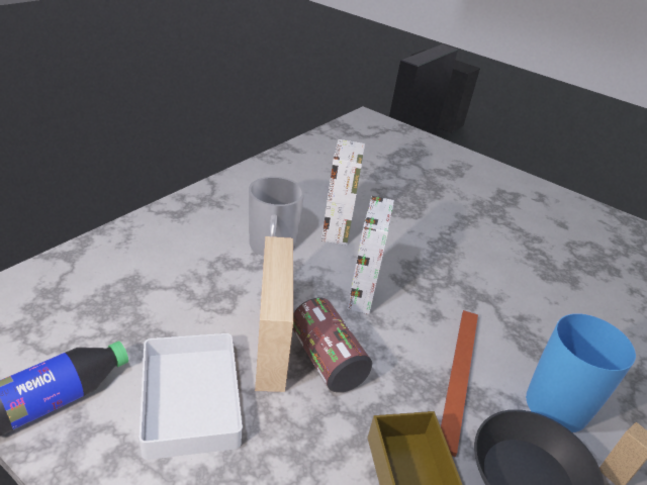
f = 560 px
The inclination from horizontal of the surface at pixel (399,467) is 0°.
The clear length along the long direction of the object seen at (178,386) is 6 inches.
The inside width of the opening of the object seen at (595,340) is 4 inches.
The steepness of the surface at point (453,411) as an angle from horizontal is 0°.
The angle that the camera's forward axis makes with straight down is 54°.
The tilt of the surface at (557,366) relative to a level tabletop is 89°.
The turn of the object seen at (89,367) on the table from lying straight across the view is 41°.
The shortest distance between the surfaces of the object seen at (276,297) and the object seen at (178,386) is 1 inch.
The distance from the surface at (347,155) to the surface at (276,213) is 6 inches.
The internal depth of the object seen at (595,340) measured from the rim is 5 inches.
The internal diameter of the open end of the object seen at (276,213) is 3 inches.
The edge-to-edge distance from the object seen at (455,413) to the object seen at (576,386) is 3 inches.
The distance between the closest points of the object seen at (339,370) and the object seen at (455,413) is 4 inches.
